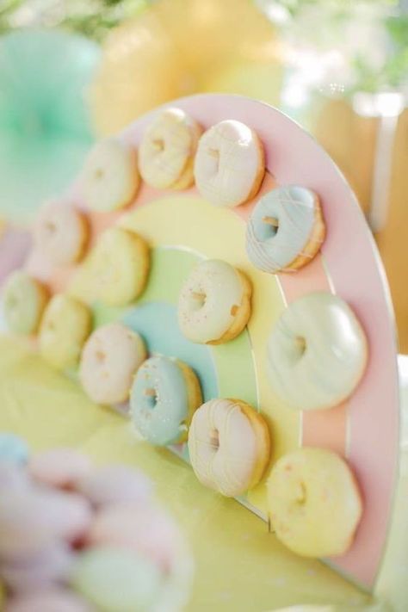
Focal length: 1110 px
i need the depth for the white glazed donut seen at x=316, y=352
(1) 477 millimetres
(2) 1356 millimetres
(3) 2286 millimetres
(4) 804 millimetres
Answer:
(4) 804 millimetres
Give me the depth of the pastel rainbow donut wall.
(1) 927 millimetres
(2) 342 millimetres
(3) 564 millimetres
Answer:
(1) 927 millimetres
Between the yellow donut seen at x=313, y=503 and the white glazed donut seen at x=316, y=352, how far is it?
(1) 77 millimetres
(2) 109 millimetres
Answer:
(2) 109 millimetres
From this vantage point, how far off is the yellow donut seen at x=313, y=503?
(1) 1746 millimetres
(2) 799 millimetres
Answer:
(2) 799 millimetres
depth from camera for the blue glazed donut seen at x=163, y=400
(1) 596 millimetres
(2) 379 millimetres
(3) 241 millimetres
(4) 936 millimetres
Answer:
(4) 936 millimetres
